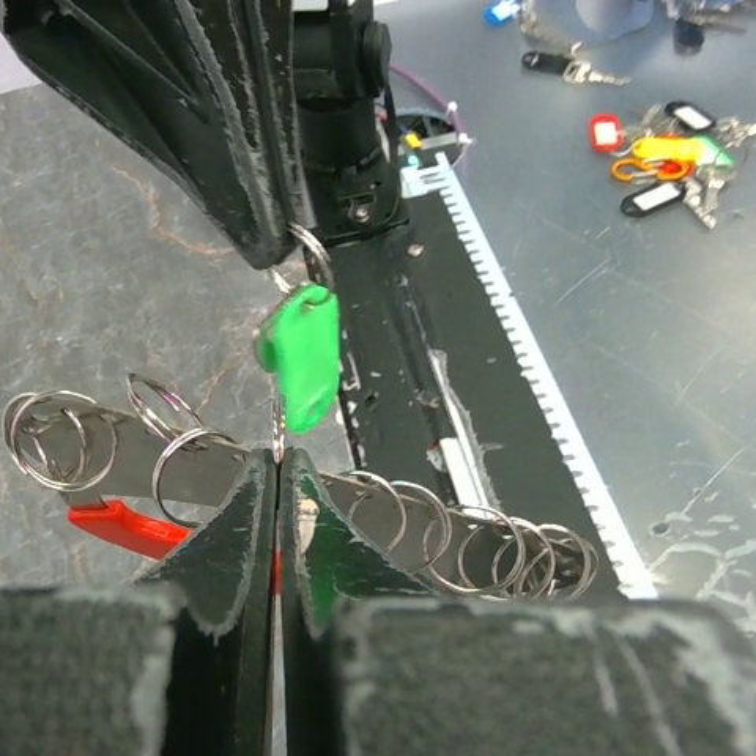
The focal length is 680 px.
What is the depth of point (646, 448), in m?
0.385
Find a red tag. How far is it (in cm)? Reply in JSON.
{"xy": [604, 126], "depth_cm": 54.4}
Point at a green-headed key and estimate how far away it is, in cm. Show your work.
Pixel: (298, 342)
Opposite edges: (259, 360), (339, 357)
Size in pixels = √((339 - 259)² + (360 - 357)²) = 80 px
Real size ≈ 2.2 cm
Distance = focal length · real size / size in pixels = 680 · 2.2 / 80 = 18.7 cm
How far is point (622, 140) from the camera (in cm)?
53.6
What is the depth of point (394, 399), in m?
0.433
